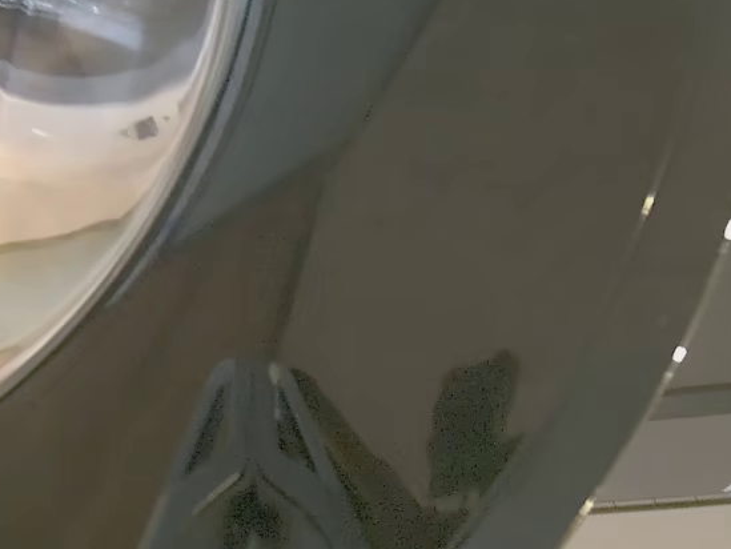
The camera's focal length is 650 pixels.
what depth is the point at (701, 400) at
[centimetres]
100.8
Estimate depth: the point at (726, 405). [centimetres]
100.8
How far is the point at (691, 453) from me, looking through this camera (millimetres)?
1071
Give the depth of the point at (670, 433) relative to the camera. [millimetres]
1011
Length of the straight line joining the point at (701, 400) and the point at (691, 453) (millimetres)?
116
